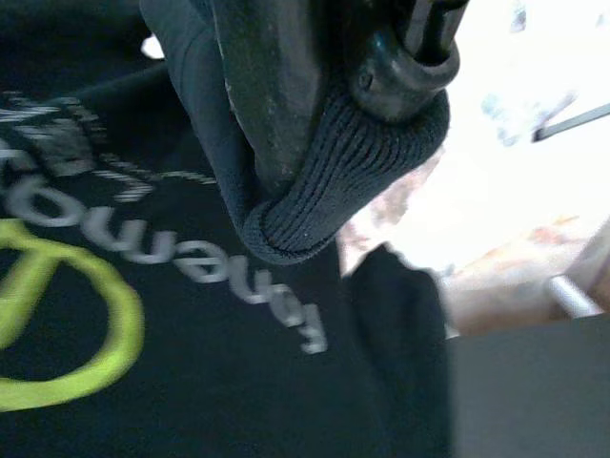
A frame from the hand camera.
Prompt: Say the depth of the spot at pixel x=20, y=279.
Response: That's 0.149 m.

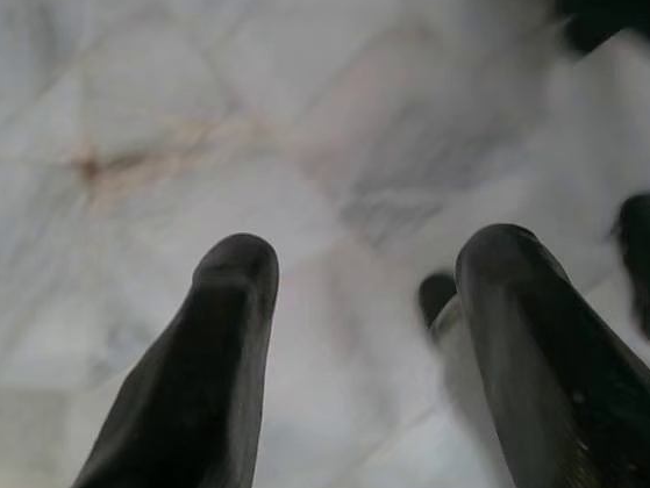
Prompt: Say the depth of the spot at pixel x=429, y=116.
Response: That's 0.576 m.

